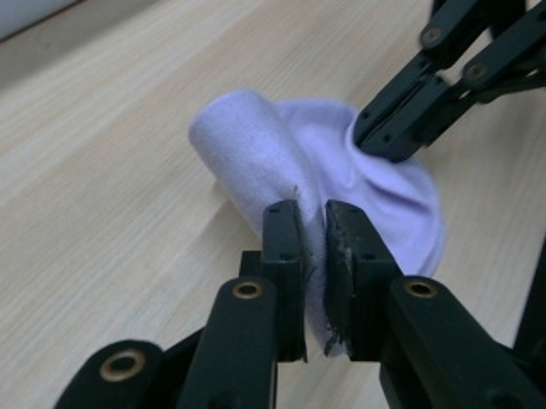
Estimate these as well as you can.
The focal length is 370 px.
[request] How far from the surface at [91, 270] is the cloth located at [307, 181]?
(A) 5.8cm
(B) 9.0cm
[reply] (B) 9.0cm
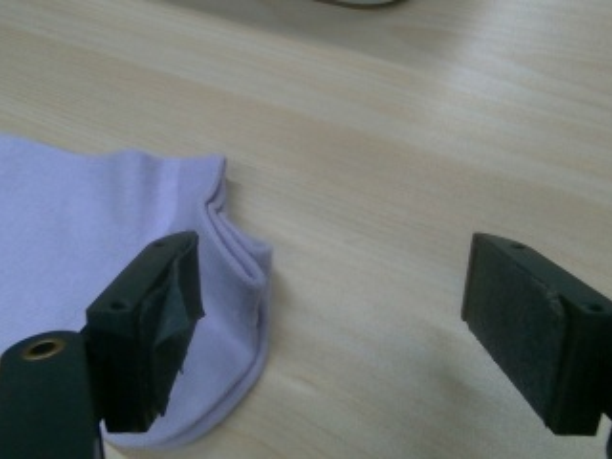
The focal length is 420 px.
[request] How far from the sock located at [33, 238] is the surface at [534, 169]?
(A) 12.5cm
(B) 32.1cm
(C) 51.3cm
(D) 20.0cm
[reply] (D) 20.0cm
